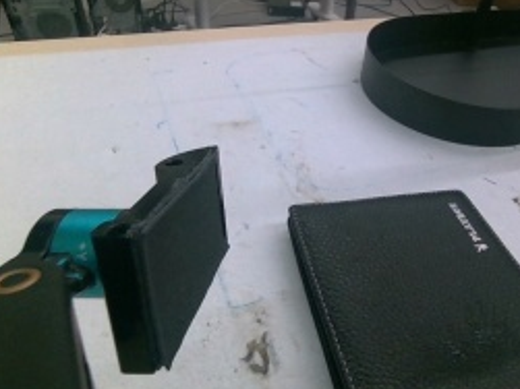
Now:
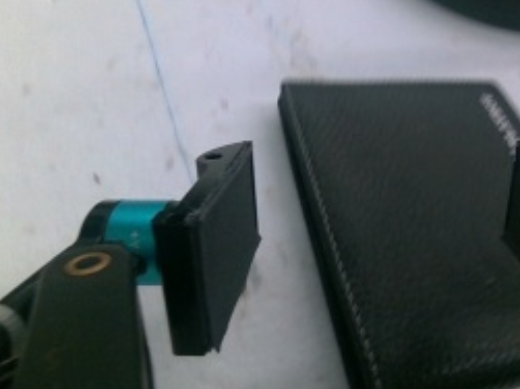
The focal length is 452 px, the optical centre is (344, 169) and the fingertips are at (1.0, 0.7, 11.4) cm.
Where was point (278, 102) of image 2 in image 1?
[288, 222]
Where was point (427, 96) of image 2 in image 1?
[403, 209]
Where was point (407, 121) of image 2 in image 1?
[387, 230]
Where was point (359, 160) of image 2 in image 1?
[351, 264]
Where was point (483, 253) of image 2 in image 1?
[451, 331]
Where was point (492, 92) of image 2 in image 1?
[458, 198]
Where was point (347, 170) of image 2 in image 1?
[342, 270]
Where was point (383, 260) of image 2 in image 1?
[371, 340]
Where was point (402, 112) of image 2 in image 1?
[384, 224]
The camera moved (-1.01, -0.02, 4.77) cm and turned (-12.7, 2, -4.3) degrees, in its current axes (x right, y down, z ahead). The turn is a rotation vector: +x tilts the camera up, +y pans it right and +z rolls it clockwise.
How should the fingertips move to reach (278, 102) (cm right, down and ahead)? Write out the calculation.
Same point in image 1: (288, 222)
Lens distortion: small, but the parallax is too slight for a reliable depth
Depth ≈ 16.8 cm
Right of the camera = (x − centre x) × depth / focal length = (278 − 344) × 16.8 / 452 = -2.5 cm
Down from the camera = (y − centre y) × depth / focal length = (102 − 169) × 16.8 / 452 = -2.5 cm
From the fingertips = (right, down, depth) − fingertips = (-2.5, -2.5, 16.8) − (1.0, 0.7, 11.4) = (-3.5, -3.2, 5.4) cm
Is that point where the fingertips would close? no
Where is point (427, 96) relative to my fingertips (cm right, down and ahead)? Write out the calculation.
Same point in image 1: (403, 209)
Lens distortion: small
Without the rotation = (403, 209) rotated by (12.7, -2, 4.3) degrees = (388, 112)
Shift in x = 388 − 427 = -39 px
Pixels from centre = 388 − 344 = 44 px
Depth = (focal length × move right − pixels from centre × move ahead) / shift = (452 × (-1.01) − 44 × 4.77) / (-39) = (-456.52 − 209.88) / (-39) = -666.4 / (-39) = 17.1 cm
Right of the camera = (x − centre x) × depth / focal length = (427 − 344) × 17.1 / 452 = 3.1 cm
Down from the camera = (y − centre y) × depth / focal length = (96 − 169) × 17.1 / 452 = -2.8 cm
From the fingertips = (right, down, depth) − fingertips = (3.1, -2.8, 17.1) − (1.0, 0.7, 11.4) = (2.1, -3.5, 5.7) cm
Is that point where the fingertips would close? no
